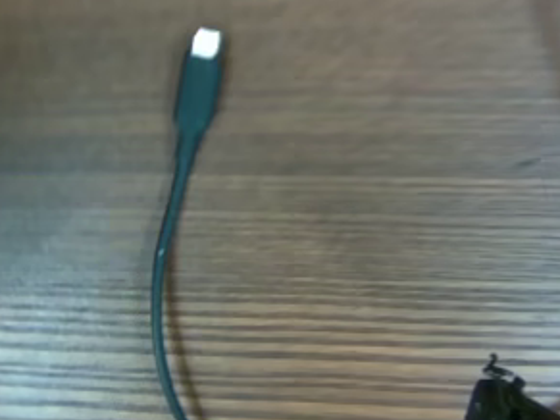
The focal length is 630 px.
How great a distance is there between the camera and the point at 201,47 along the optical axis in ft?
0.62

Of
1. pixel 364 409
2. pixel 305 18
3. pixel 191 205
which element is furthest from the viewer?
pixel 364 409

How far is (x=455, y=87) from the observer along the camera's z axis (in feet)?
0.64

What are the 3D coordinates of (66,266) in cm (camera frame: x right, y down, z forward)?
(-7.6, 2.1, 21.5)

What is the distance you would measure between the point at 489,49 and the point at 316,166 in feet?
0.20

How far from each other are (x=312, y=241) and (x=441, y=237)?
0.133ft

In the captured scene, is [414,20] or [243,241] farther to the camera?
[243,241]

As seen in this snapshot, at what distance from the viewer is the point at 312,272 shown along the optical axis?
21.7 cm

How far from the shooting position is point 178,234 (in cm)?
21.2

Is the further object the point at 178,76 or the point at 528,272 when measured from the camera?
the point at 528,272

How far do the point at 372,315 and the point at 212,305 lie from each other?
0.178 feet

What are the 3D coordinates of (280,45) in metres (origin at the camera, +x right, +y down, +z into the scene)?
(0.000, -0.050, 0.190)

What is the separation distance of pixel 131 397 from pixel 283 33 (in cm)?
14.5

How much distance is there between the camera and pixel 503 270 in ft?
0.71

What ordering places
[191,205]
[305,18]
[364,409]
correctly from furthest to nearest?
[364,409] → [191,205] → [305,18]

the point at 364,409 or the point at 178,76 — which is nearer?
the point at 178,76

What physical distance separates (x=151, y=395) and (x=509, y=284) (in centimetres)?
13.1

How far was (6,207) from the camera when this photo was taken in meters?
0.21

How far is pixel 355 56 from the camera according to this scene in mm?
192

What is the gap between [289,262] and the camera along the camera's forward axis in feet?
0.71

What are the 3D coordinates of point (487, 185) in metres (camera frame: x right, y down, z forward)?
(0.063, -0.008, 0.207)

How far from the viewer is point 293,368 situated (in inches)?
9.07
